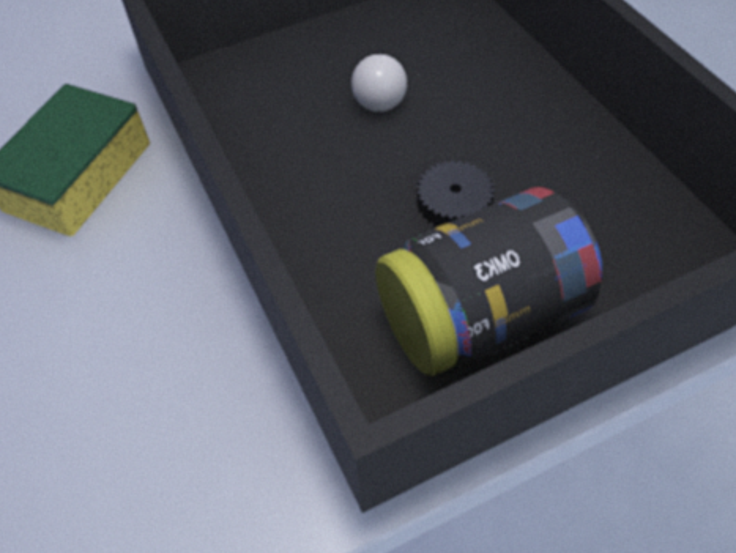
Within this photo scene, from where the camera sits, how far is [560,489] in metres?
1.21

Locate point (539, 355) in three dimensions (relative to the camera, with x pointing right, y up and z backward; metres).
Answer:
(0.079, -0.036, -0.332)

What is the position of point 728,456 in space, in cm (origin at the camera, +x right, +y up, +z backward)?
(61.2, -30.5, -122.9)

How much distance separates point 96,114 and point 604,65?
0.35 m

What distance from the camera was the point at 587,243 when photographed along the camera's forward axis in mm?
372

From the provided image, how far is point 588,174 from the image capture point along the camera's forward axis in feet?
1.61

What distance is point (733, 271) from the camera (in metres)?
0.36

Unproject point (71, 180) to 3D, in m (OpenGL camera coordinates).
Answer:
(-0.189, 0.061, -0.457)

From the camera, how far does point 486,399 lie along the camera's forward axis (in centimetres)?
32.3

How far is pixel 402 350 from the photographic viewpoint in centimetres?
41.8

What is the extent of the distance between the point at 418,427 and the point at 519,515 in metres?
0.95

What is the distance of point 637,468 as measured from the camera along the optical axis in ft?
4.01

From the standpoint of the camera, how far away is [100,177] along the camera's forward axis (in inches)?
18.98

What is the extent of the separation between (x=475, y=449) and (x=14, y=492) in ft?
0.80

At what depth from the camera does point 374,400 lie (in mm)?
400
